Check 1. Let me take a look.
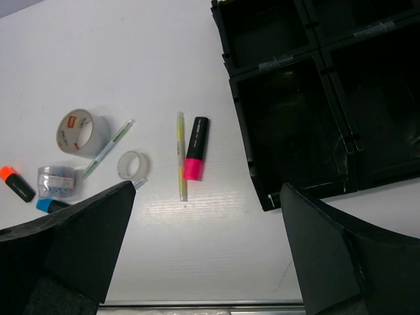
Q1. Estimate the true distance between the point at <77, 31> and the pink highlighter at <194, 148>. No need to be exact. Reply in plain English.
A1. Roughly 17 inches.

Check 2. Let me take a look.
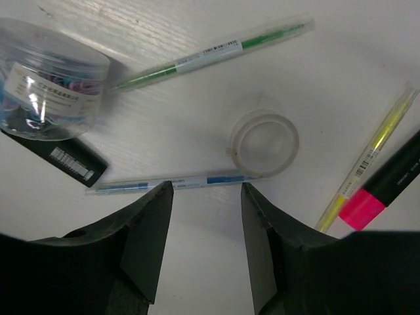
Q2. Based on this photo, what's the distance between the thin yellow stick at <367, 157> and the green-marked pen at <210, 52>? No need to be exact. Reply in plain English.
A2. Estimated: 6 inches.

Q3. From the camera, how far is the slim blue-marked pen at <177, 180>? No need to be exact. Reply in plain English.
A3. About 8 inches from the camera.

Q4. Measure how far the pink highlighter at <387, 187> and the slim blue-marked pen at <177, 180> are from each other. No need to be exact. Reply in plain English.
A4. About 7 inches.

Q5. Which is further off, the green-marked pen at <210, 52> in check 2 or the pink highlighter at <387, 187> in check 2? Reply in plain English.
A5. the pink highlighter

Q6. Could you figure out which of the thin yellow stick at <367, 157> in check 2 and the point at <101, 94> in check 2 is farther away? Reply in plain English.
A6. The thin yellow stick at <367, 157> in check 2 is further.

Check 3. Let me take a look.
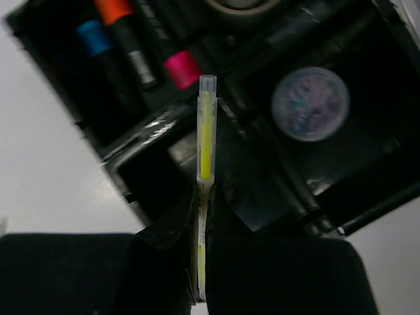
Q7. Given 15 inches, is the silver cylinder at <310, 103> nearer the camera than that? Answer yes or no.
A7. Yes

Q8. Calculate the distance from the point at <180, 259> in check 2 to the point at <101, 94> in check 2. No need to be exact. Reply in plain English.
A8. About 6 inches apart.

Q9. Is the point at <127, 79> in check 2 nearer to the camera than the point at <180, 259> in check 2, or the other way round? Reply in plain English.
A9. The point at <127, 79> in check 2.

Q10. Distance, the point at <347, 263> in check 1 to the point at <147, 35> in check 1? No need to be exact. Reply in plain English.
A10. Roughly 21 inches in a straight line.

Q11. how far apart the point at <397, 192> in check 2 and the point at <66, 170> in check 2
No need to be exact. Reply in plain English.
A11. Roughly 11 inches.

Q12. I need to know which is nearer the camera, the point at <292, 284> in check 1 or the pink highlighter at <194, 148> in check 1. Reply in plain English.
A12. That would be the point at <292, 284> in check 1.

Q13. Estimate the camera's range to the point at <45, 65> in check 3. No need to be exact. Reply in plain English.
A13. 8 inches, roughly.

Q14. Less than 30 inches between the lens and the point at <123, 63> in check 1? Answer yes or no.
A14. Yes

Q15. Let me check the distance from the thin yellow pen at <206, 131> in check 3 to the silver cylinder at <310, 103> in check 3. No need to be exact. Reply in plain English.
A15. I get 5 inches.

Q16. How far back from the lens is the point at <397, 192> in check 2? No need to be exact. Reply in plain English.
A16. 8 inches.

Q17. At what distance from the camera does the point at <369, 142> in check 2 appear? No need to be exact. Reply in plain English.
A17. 8 inches from the camera.

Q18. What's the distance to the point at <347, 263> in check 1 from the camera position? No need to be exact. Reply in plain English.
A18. I'd estimate 3 inches.

